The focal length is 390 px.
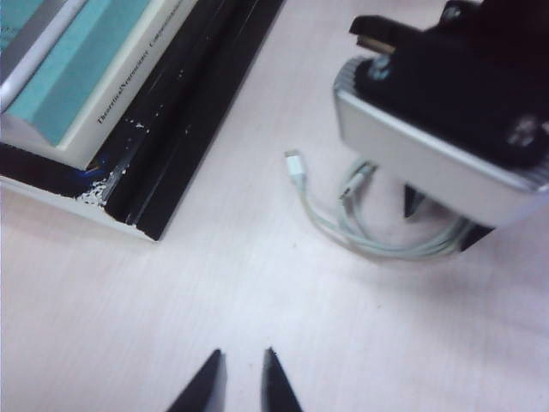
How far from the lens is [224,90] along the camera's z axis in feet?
0.948

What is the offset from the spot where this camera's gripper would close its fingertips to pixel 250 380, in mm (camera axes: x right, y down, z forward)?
(-8, 58, 122)

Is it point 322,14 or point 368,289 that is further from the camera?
point 322,14

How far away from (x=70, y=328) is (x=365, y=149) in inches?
8.66

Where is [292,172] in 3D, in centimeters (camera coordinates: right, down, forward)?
(0.8, -2.4, 26.7)

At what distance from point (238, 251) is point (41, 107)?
0.438 ft

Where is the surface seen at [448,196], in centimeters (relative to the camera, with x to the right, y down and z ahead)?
(5.0, -0.3, 11.6)

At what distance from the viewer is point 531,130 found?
0.099m

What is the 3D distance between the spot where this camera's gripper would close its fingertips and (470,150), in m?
0.080

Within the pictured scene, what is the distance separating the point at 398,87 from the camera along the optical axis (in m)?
0.113

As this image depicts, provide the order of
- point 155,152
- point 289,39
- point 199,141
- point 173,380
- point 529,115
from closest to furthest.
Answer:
1. point 529,115
2. point 173,380
3. point 155,152
4. point 199,141
5. point 289,39

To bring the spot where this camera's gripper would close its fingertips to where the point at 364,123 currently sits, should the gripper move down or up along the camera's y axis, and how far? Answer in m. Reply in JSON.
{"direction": "up", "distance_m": 0.063}

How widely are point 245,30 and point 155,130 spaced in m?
0.113

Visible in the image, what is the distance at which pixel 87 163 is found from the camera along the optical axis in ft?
0.764

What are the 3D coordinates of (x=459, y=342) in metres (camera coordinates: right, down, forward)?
(0.095, 0.072, 0.209)

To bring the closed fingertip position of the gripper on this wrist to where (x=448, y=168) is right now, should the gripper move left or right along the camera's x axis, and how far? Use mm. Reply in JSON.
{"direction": "right", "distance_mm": 55}

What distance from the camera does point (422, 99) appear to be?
0.110m

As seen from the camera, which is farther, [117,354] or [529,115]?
[117,354]

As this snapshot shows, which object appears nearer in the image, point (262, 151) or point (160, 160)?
point (160, 160)

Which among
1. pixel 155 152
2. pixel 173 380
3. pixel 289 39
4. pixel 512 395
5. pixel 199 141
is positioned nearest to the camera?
pixel 512 395

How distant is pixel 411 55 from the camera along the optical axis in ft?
0.389

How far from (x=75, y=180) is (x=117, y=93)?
0.058m

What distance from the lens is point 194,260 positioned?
0.251 m

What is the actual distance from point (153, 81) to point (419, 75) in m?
0.192

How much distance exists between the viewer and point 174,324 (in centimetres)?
23.6

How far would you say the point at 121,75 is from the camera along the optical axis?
0.238m

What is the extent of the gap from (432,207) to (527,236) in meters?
0.053
